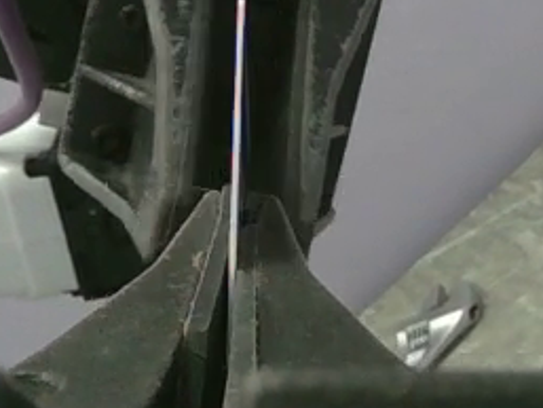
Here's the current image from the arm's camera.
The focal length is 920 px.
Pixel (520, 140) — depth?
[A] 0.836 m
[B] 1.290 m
[A]
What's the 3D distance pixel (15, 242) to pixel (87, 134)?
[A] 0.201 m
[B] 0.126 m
[B]
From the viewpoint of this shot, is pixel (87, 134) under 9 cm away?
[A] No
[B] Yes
[A]
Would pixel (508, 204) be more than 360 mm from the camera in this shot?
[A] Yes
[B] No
[A]
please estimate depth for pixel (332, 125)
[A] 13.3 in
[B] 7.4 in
[B]
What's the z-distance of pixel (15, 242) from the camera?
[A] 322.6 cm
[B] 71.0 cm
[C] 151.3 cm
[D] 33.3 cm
[D]
